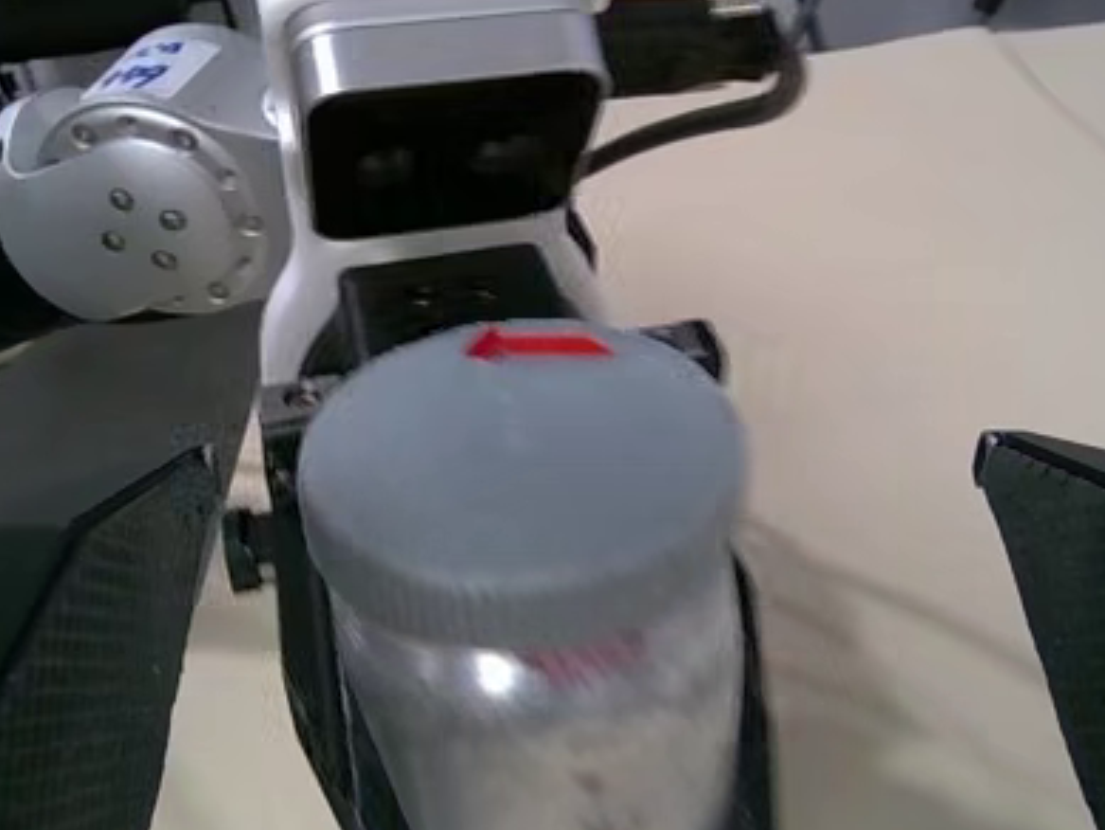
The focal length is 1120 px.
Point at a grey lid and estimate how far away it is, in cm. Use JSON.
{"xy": [512, 498], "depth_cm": 10.4}
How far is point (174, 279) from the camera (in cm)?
26.5
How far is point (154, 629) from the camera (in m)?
0.085
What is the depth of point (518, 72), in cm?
14.1
